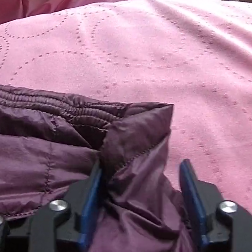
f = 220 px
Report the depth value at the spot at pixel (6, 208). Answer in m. ~0.114m
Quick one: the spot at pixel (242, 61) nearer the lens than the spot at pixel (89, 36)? Yep
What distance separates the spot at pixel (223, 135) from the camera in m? ~0.155m
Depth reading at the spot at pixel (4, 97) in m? ~0.151m
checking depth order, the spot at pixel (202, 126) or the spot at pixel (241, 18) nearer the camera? The spot at pixel (202, 126)
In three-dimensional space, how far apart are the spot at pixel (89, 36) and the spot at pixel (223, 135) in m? ~0.183m
